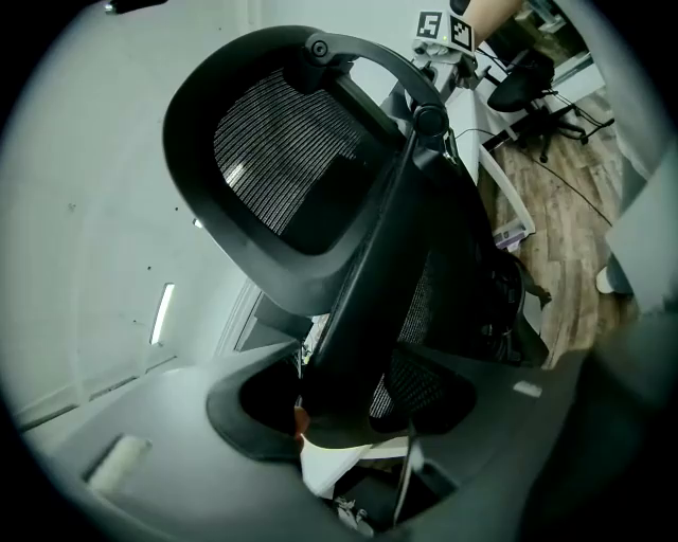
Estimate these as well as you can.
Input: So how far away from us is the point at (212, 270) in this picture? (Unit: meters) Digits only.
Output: 2.534
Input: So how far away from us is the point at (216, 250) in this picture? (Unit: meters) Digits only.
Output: 2.555
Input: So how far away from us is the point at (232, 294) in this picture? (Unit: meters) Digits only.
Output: 2.755
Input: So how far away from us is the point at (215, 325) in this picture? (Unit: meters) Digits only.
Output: 2.578
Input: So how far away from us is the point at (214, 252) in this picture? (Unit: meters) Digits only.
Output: 2.523
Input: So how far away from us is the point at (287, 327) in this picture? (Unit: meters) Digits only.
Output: 1.001
